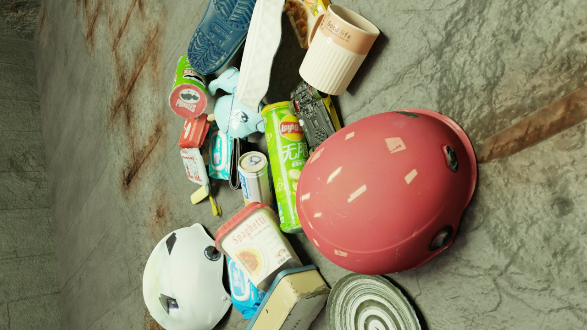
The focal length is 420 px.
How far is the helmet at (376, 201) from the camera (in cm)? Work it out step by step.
Edges: (297, 185), (476, 184)
Real span across the view ≈ 22.8 cm
Apparent span = √((476 - 297)² + (185 - 184)²) = 179 px
Depth = focal length × real span / apparent span = 420 × 22.8 / 179 = 53.5 cm
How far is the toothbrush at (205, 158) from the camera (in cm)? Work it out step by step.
Edges: (205, 150), (219, 215)
Real span across the view ≈ 15.9 cm
Apparent span = √((219 - 205)² + (215 - 150)²) = 66 px
Depth = focal length × real span / apparent span = 420 × 15.9 / 66 = 101.2 cm
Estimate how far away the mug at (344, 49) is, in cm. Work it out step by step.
Edges: (355, 12), (312, 87)
Real span across the view ≈ 13.0 cm
Apparent span = √((355 - 312)² + (87 - 12)²) = 86 px
Depth = focal length × real span / apparent span = 420 × 13.0 / 86 = 63.5 cm
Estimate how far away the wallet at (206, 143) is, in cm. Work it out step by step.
Edges: (213, 113), (205, 165)
Real span across the view ≈ 12.2 cm
Apparent span = √((213 - 205)² + (165 - 113)²) = 53 px
Depth = focal length × real span / apparent span = 420 × 12.2 / 53 = 96.7 cm
